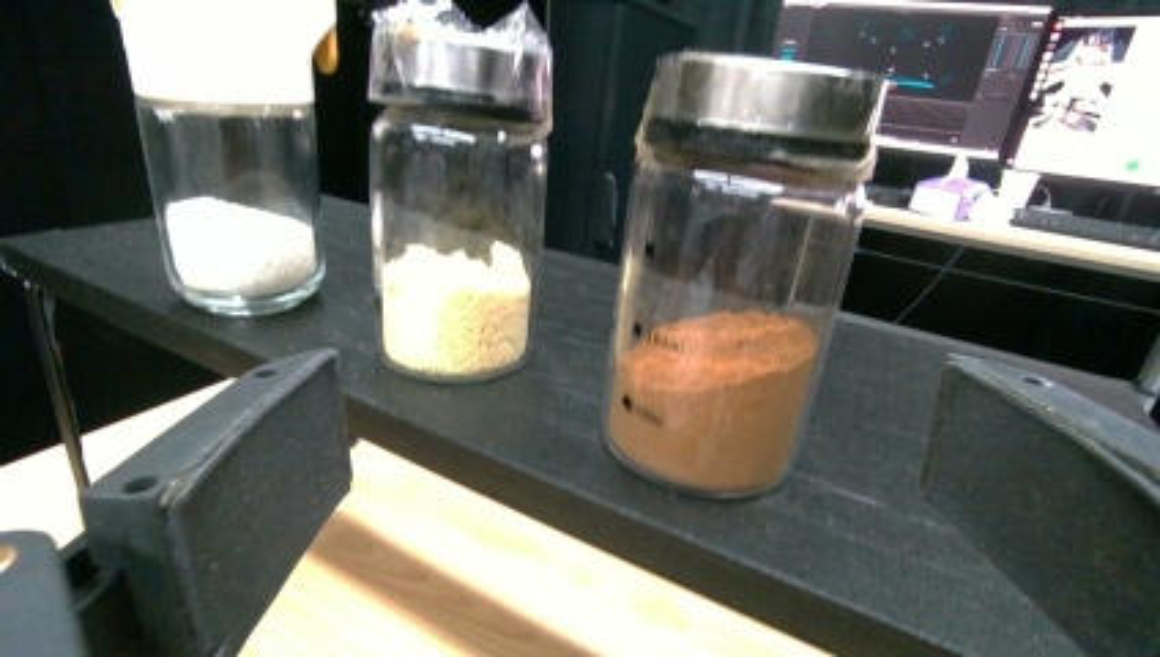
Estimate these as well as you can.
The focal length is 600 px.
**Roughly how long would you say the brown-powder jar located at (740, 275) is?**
around 10 centimeters

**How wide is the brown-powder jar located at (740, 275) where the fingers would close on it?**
around 6 centimeters

